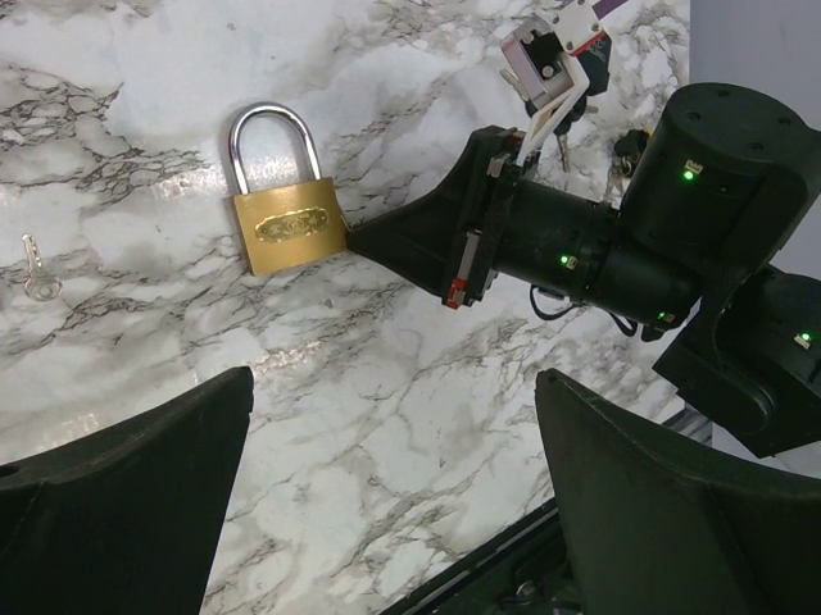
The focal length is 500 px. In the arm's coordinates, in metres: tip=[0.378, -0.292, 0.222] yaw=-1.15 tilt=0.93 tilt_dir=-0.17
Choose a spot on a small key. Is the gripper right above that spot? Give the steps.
Small key: at (44, 287)
Going straight down, the gripper lands at: (209, 306)
Gap right in the picture ≈ -0.082 m
Gap up in the picture ≈ 0.016 m
Picture right, in the arm's axes = (cos(yaw), sin(yaw)) = (cos(-1.15), sin(-1.15)) = (0.408, -0.913)
Picture up, in the arm's axes = (-sin(yaw), cos(yaw)) = (0.913, 0.408)
Move = gap right × picture right + gap up × picture up = -0.082 × (0.408, -0.913) + 0.016 × (0.913, 0.408) = (-0.019, 0.081) m
Target = tip + move = (0.378, -0.292) + (-0.019, 0.081) = (0.359, -0.211) m
Distance to move = √((-0.019)² + 0.081²) = 0.083 m
Lined up (within 0.02 m)? 0.083 ≥ 0.02, so no
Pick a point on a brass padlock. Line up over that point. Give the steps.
Brass padlock: at (291, 224)
Going straight down, the gripper lands at: (209, 306)
Gap right in the picture ≈ 0.048 m
Gap up in the picture ≈ 0.050 m
Picture right, in the arm's axes = (cos(yaw), sin(yaw)) = (cos(-1.15), sin(-1.15)) = (0.408, -0.913)
Picture up, in the arm's axes = (-sin(yaw), cos(yaw)) = (0.913, 0.408)
Move = gap right × picture right + gap up × picture up = 0.048 × (0.408, -0.913) + 0.050 × (0.913, 0.408) = (0.065, -0.023) m
Target = tip + move = (0.378, -0.292) + (0.065, -0.023) = (0.443, -0.315) m
Distance to move = √(0.065² + (-0.023)²) = 0.069 m
Lined up to begin with (within 0.02 m)? 0.069 ≥ 0.02, so no
